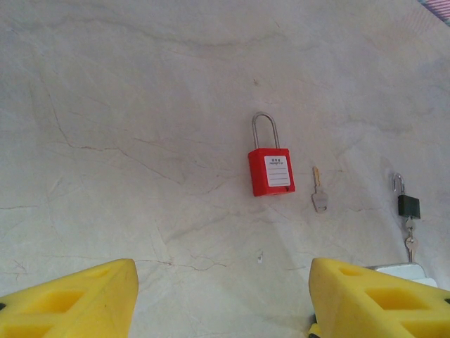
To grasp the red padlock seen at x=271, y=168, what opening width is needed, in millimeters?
42 millimeters
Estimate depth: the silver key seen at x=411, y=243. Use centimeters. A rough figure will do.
37 centimeters
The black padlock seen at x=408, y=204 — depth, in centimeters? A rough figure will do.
38 centimeters
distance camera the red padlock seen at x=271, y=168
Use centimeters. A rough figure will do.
27 centimeters
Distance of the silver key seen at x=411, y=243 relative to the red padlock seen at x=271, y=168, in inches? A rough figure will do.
10 inches
